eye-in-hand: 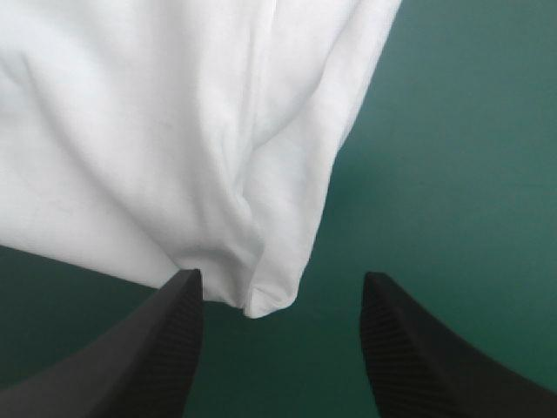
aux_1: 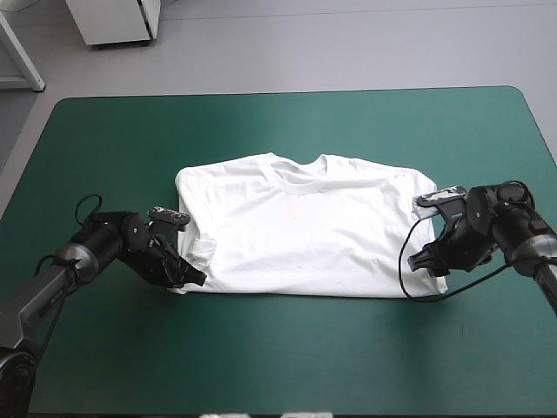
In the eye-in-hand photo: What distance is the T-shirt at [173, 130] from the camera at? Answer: The camera is 145 millimetres from the T-shirt at [173, 130].
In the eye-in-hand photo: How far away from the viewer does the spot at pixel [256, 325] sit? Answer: That's 187 millimetres.
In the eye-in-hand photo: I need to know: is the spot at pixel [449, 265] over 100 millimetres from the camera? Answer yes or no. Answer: yes
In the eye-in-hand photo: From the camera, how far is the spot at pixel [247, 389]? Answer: Its depth is about 194 millimetres.
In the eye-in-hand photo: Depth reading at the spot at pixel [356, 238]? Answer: That's 178 millimetres.
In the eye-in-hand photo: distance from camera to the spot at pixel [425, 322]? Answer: Around 91 millimetres.
